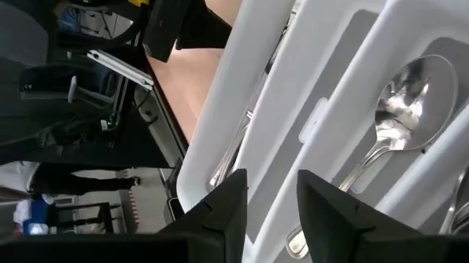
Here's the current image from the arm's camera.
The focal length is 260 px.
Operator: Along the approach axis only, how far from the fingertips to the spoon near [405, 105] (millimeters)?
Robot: That'd be 43 millimeters.
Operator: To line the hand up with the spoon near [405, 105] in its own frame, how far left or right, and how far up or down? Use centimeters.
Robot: The alignment correction needed for the spoon near [405, 105] in the tool frame is 8 centimeters to the right and 2 centimeters up.
